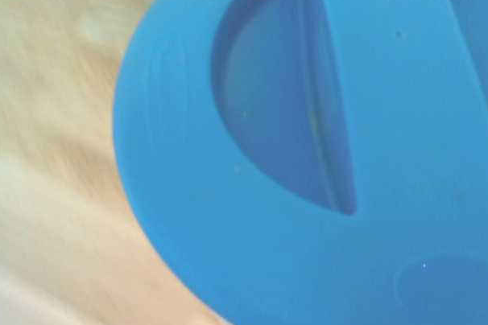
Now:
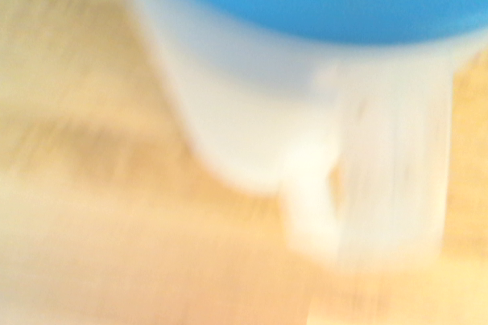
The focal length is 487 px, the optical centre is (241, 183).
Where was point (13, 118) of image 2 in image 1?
[36, 137]
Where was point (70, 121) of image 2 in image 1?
[70, 147]
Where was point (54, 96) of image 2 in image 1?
[64, 129]
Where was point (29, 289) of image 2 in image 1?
[15, 244]
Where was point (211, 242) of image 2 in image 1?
[135, 244]
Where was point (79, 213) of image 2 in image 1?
[58, 205]
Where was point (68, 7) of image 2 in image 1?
[88, 77]
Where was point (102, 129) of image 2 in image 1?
[88, 157]
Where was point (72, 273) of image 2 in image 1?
[43, 242]
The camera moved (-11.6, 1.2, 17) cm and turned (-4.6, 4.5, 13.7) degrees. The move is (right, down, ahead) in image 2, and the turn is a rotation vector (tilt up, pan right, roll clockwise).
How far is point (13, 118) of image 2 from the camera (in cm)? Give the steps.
In image 1: (36, 137)
Lens distortion: small
Without the rotation = (36, 137) rotated by (4.6, -4.5, -13.7) degrees = (-22, 152)
Disparity in x = -22 - 13 = -35 px
Pixels from centre = -22 - 241 = -263 px
Depth = (focal length * move right - pixels from centre * move ahead) / disparity = (487 * (-11.6) - (-263) * 17) / (-35) = (-5649.2 - (-4471)) / (-35) = -1178.2 / (-35) = 33.7 cm
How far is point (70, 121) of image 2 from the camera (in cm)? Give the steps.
In image 1: (70, 147)
Lens distortion: small
Without the rotation = (70, 147) rotated by (4.6, -4.5, -13.7) degrees = (16, 154)
Disparity in x = 16 - 70 = -54 px
Pixels from centre = 16 - 241 = -225 px
Depth = (focal length * move right - pixels from centre * move ahead) / disparity = (487 * (-11.6) - (-225) * 17) / (-54) = (-5649.2 - (-3825)) / (-54) = -1824.2 / (-54) = 33.8 cm
